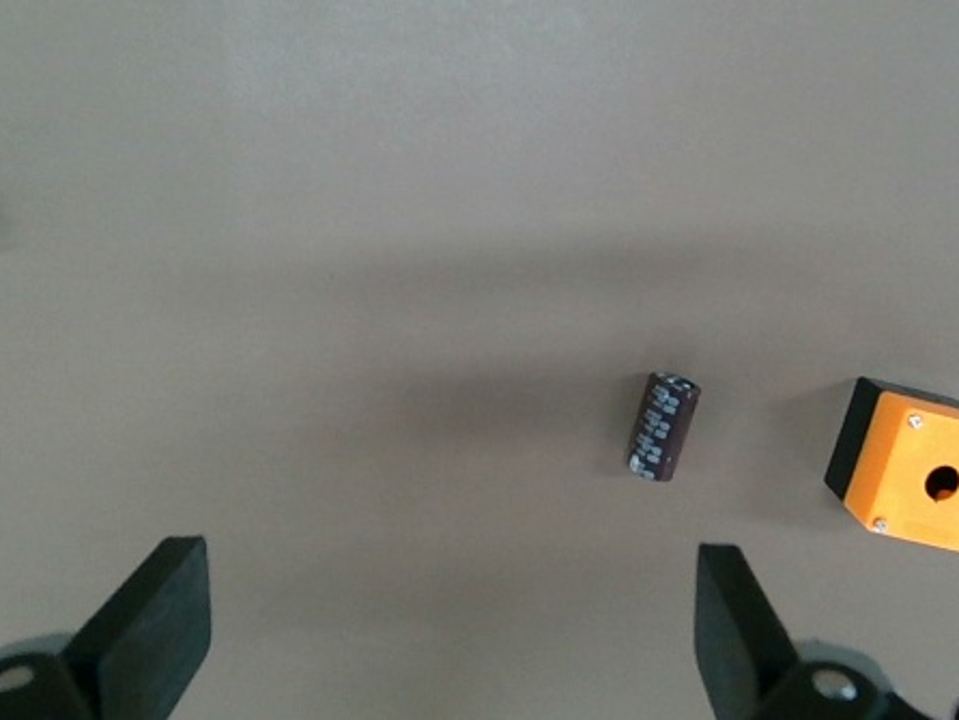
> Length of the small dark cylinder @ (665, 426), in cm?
roughly 6.8 cm
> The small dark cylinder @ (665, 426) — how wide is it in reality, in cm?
roughly 3.3 cm
